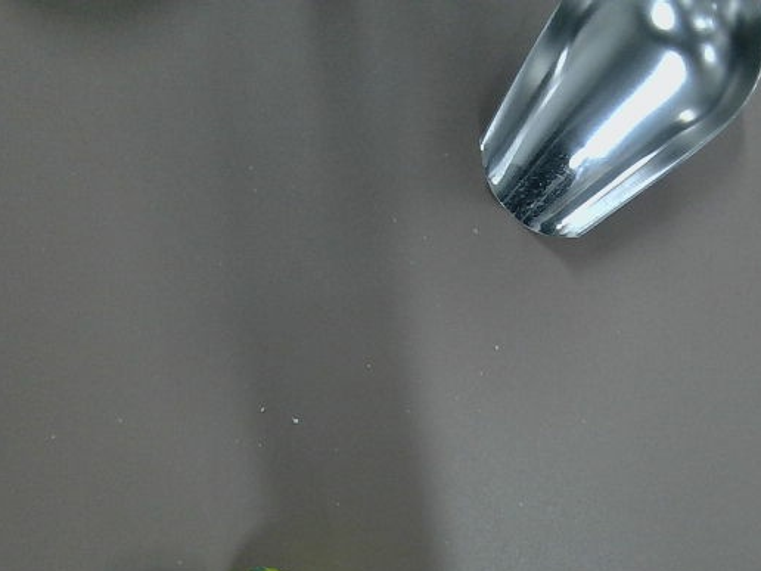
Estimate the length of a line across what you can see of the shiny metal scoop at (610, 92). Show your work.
Real size ~ 9.3 cm
Endpoints: (533, 47), (700, 146)
Size in pixels = sqrt((700 - 533)**2 + (146 - 47)**2) = 194 px
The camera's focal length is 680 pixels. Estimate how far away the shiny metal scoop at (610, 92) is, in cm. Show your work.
Distance = focal length * real size / size in pixels = 680 * 9.3 / 194 = 32.6 cm
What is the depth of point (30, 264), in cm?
37.8
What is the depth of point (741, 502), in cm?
36.6
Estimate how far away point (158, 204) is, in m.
0.371
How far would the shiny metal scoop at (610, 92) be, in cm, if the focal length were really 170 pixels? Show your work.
Distance = focal length * real size / size in pixels = 170 * 9.3 / 194 = 8.1 cm
